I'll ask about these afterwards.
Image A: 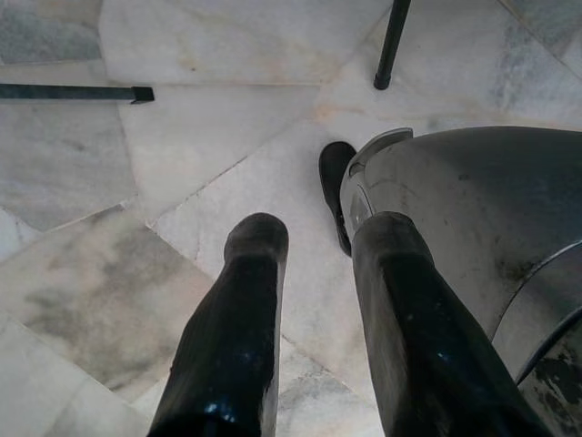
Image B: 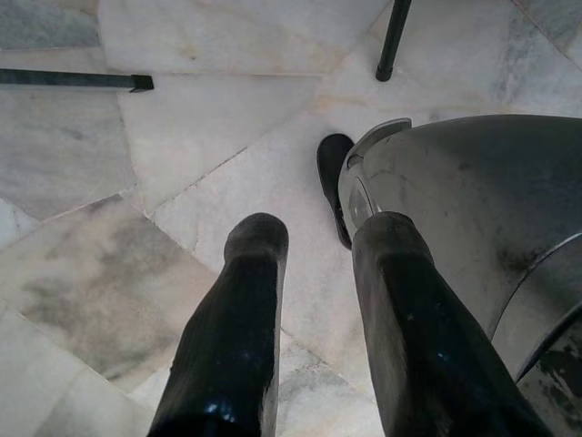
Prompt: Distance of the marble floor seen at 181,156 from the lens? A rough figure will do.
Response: 57 cm

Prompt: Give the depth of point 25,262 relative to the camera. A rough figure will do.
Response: 61 cm

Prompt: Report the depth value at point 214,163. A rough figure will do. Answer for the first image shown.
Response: 58 cm

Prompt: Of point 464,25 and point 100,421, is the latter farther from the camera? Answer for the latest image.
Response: yes

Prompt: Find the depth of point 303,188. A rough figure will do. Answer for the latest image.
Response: 58 cm

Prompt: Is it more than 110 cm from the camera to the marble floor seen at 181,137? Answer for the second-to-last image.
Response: no

